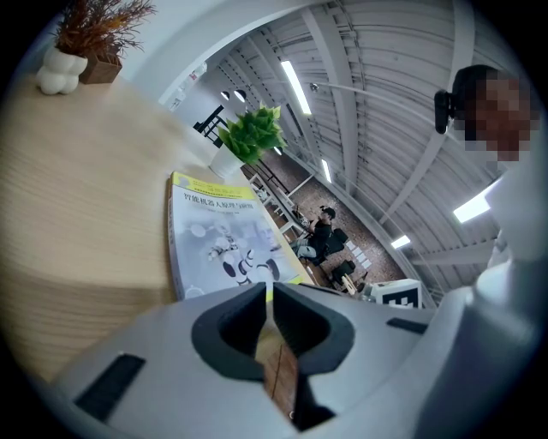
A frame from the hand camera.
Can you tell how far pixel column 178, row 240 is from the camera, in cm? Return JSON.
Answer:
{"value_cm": 12.9}
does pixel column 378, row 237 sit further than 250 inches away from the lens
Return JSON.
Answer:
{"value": false}
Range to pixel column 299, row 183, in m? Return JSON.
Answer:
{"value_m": 4.395}
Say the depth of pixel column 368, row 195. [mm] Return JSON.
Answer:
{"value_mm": 3369}
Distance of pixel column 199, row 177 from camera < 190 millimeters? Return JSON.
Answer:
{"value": false}
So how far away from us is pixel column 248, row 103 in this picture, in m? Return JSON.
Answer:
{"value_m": 4.025}
